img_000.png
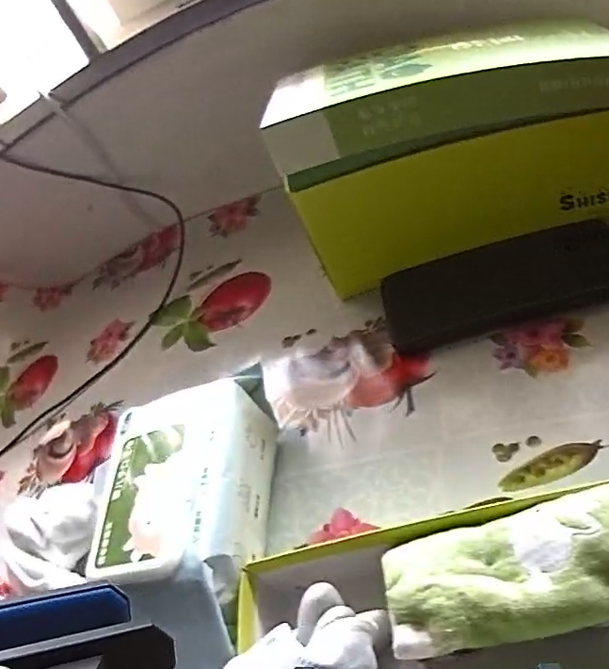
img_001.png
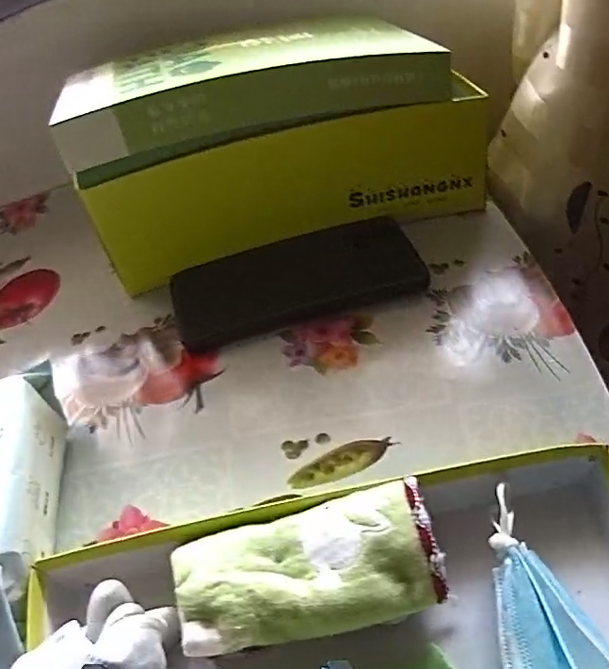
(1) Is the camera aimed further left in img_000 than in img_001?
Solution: yes
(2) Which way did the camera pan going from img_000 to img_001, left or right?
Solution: right
